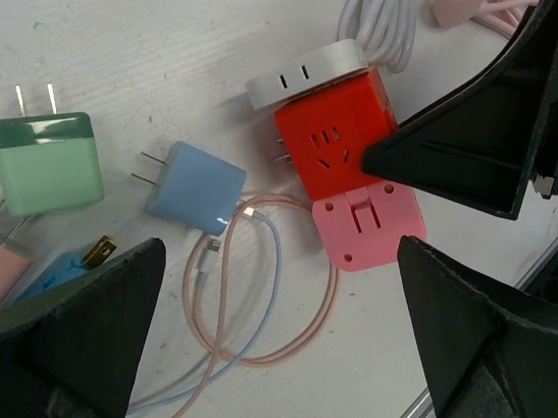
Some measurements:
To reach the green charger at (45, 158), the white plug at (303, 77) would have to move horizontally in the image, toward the left.
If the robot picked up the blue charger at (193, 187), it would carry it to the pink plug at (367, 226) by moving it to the right in the frame.
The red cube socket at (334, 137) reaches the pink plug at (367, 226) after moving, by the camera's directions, 22 mm right, 52 mm down and 23 mm forward.
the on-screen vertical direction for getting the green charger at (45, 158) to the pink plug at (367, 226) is down
